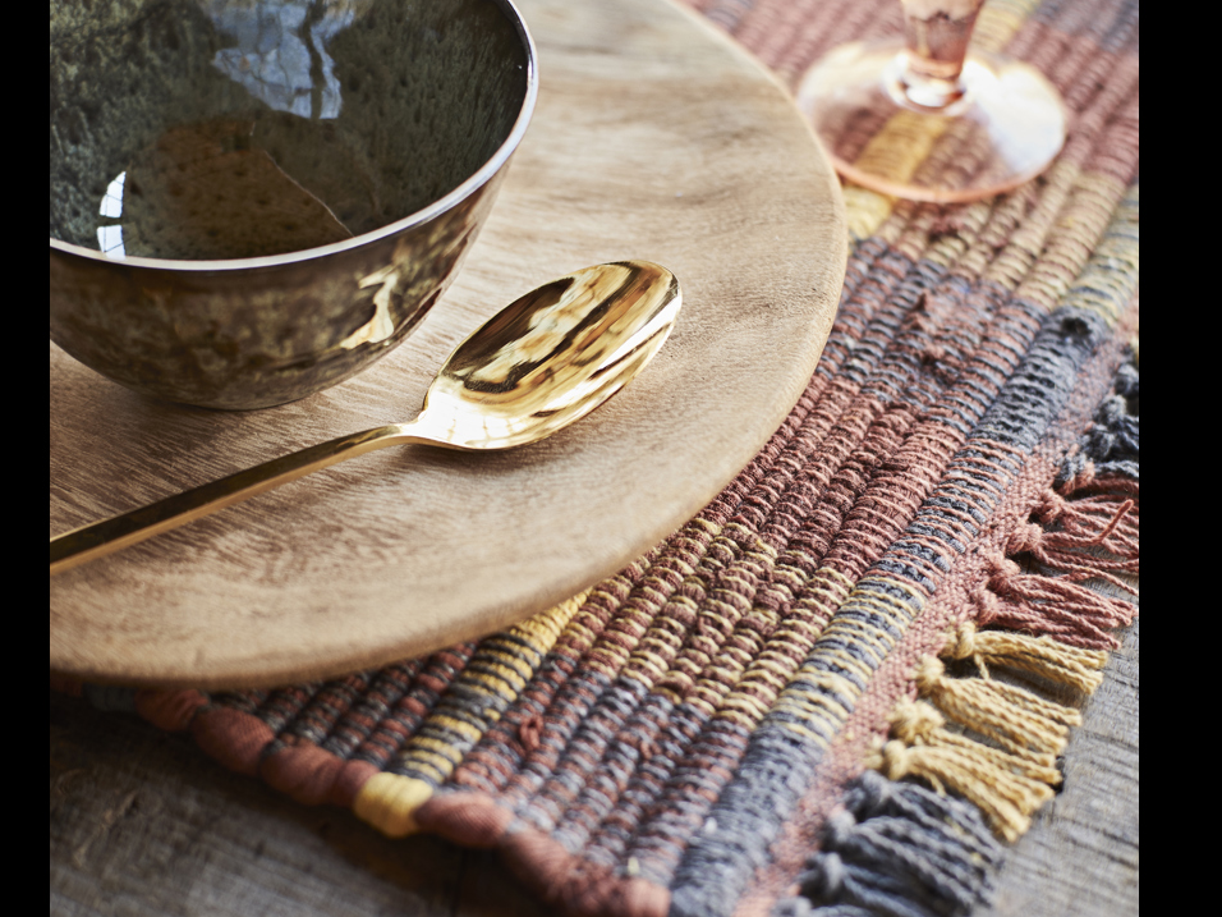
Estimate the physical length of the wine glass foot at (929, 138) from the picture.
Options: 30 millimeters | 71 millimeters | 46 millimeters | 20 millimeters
71 millimeters
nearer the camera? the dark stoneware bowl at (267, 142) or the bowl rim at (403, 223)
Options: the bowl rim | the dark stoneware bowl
the bowl rim
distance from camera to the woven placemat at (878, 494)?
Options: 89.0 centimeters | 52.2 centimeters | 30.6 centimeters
52.2 centimeters
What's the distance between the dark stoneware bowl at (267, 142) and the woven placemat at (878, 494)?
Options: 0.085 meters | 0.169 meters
0.169 meters
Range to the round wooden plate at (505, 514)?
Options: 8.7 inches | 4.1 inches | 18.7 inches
18.7 inches
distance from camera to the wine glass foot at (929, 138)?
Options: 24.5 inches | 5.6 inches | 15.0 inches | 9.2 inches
24.5 inches
